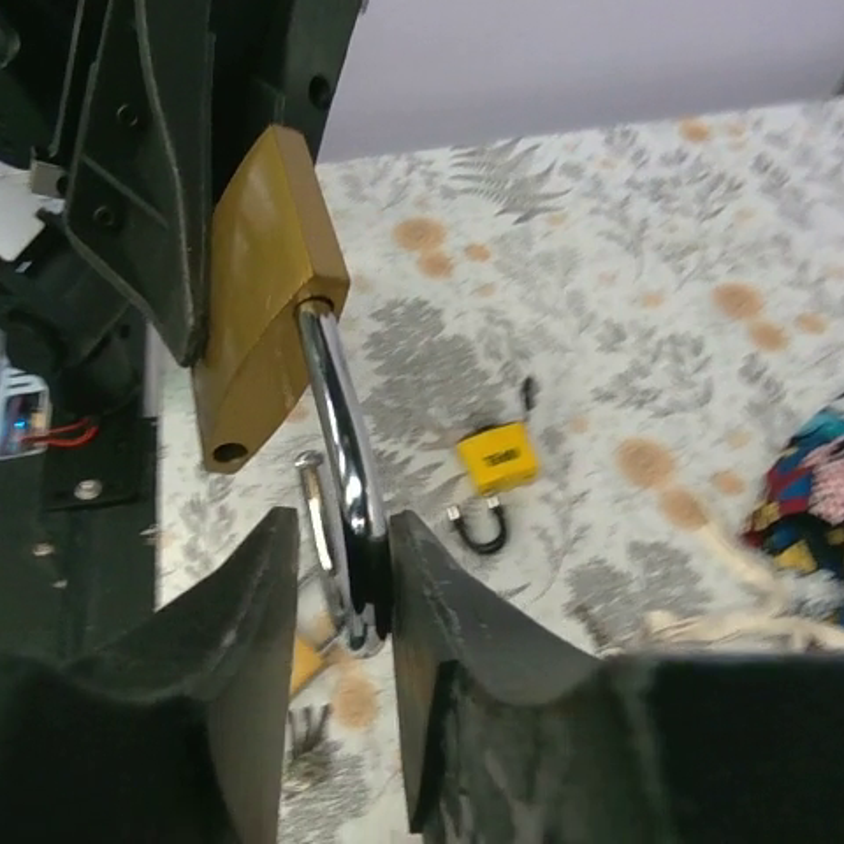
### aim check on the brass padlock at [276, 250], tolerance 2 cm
Nope.

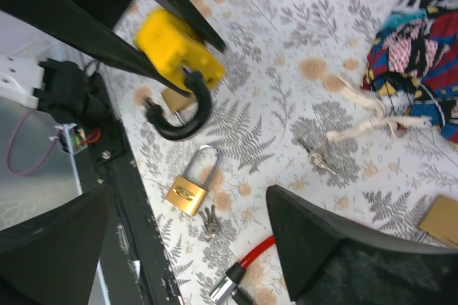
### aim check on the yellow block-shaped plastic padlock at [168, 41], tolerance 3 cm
Nope.

